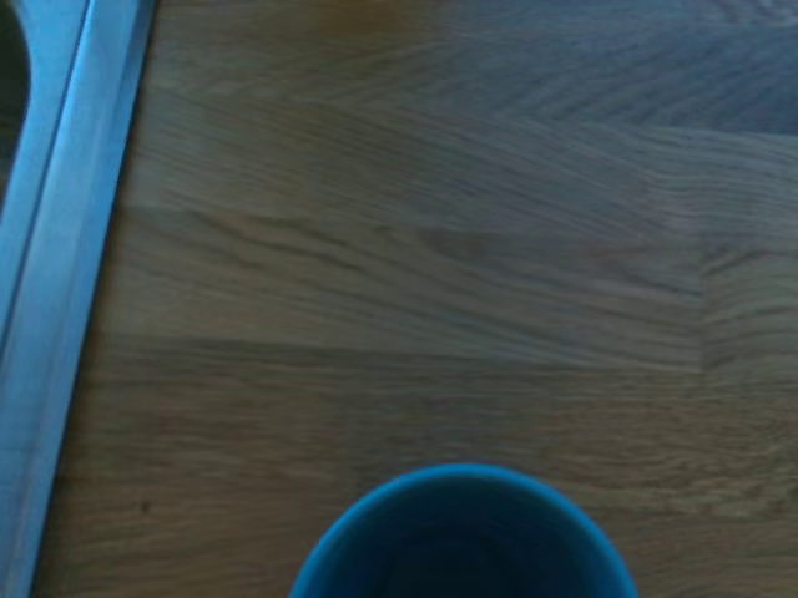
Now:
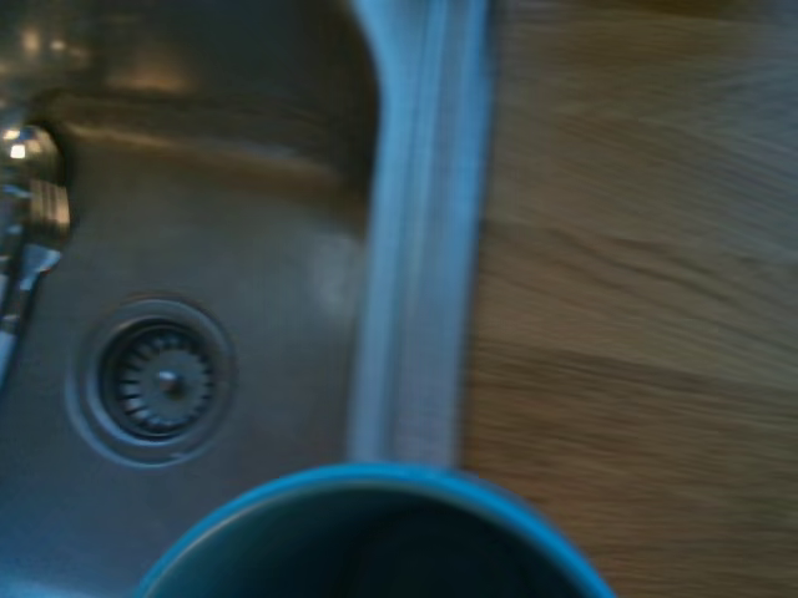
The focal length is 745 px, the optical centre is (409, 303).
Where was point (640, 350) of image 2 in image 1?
[272, 329]
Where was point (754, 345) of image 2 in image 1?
[382, 312]
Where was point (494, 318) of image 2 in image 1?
[119, 312]
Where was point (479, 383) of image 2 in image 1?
[105, 383]
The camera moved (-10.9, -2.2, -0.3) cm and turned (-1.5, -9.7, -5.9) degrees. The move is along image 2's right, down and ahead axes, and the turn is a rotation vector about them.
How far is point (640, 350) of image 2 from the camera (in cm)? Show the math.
Match in image 1: (272, 329)
Lens distortion: small
Corrected for the turn = (272, 329) rotated by (1.5, 9.7, 5.9) degrees = (399, 302)
Shift in x = 399 - 640 = -241 px
Pixels from centre = 399 - 409 = -10 px
Depth = (focal length * move right - pixels from centre * move ahead) / shift = (745 * (-10.9) - (-10) * (-0.3)) / (-241) = (-8120.5 - 3) / (-241) = -8123.5 / (-241) = 33.7 cm
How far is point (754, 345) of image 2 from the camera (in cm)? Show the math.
Match in image 1: (382, 312)
Lens distortion: small
Corrected for the turn = (382, 312) rotated by (1.5, 9.7, 5.9) degrees = (509, 296)
Shift in x = 509 - 754 = -245 px
Pixels from centre = 509 - 409 = 100 px
Depth = (focal length * move right - pixels from centre * move ahead) / shift = (745 * (-10.9) - 100 * (-0.3)) / (-245) = (-8120.5 - (-30)) / (-245) = -8090.5 / (-245) = 33.0 cm
